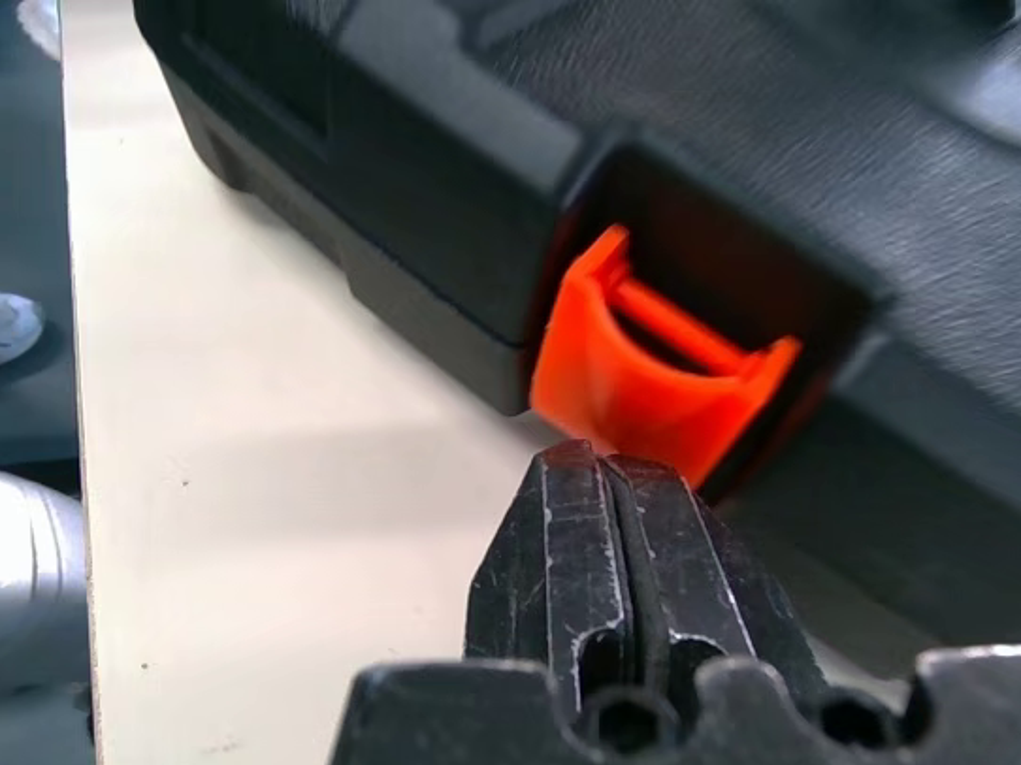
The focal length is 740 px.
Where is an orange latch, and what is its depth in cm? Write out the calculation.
Position in the image: (677, 368)
Edge pixels: (554, 305), (747, 430)
Size in the image = sqrt((747 - 554)^2 + (430 - 305)^2) = 230 px
Physical size: about 2.7 cm
Distance = focal length * physical size / size in the image = 740 * 2.7 / 230 = 8.7 cm
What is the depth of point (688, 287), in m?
0.089
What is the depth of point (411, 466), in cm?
12.9
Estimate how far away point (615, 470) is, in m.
0.089
